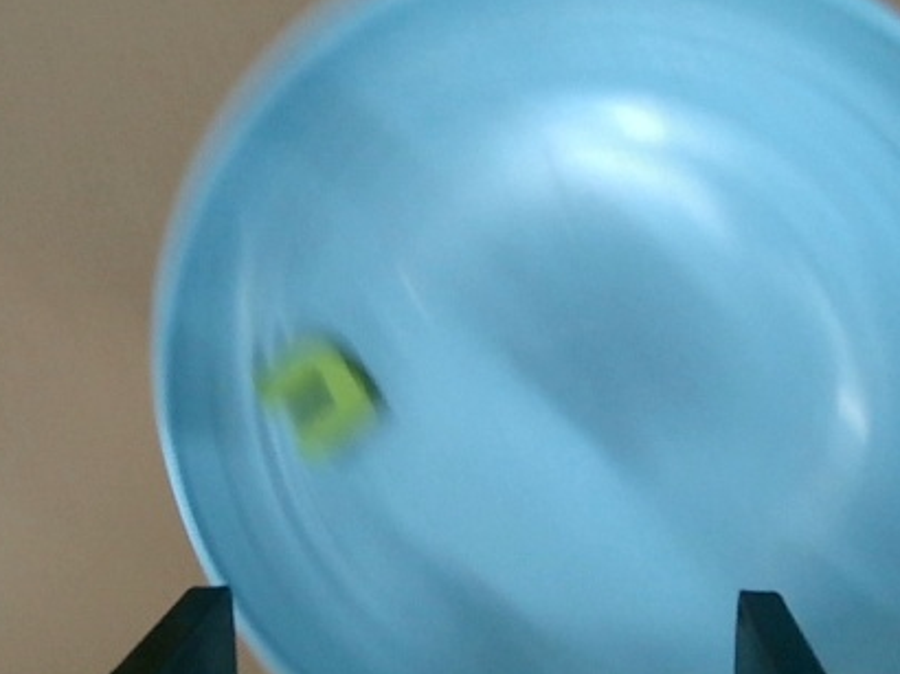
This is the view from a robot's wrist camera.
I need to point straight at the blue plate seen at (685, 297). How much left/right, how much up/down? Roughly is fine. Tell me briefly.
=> 4 cm right and 6 cm up, roughly.
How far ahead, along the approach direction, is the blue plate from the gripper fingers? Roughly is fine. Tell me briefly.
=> The blue plate is 3 cm ahead.
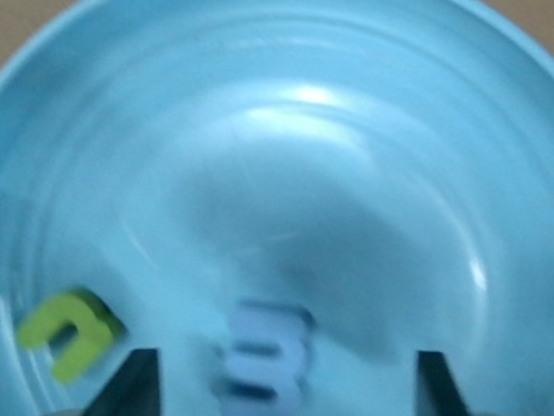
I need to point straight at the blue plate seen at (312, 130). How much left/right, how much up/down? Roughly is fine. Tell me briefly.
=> 1 cm right and 8 cm up, roughly.
